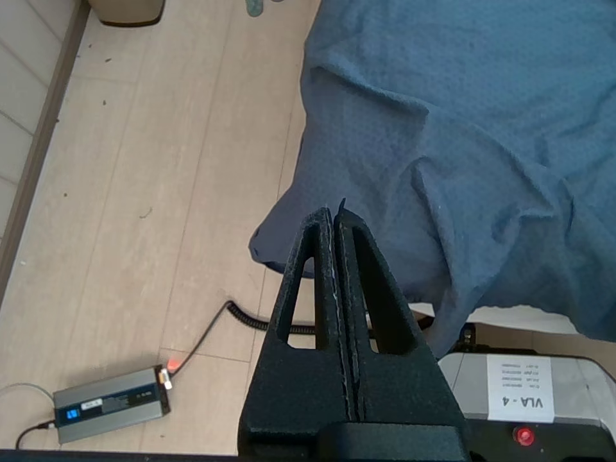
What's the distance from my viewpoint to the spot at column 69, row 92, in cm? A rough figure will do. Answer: 104 cm
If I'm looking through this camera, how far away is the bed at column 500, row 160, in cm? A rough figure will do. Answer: 37 cm
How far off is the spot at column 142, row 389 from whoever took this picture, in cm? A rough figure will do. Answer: 85 cm
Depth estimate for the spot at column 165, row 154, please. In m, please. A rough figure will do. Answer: 0.98 m
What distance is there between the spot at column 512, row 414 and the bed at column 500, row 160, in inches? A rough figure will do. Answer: 17 in
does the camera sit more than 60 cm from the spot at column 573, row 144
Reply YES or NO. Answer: NO
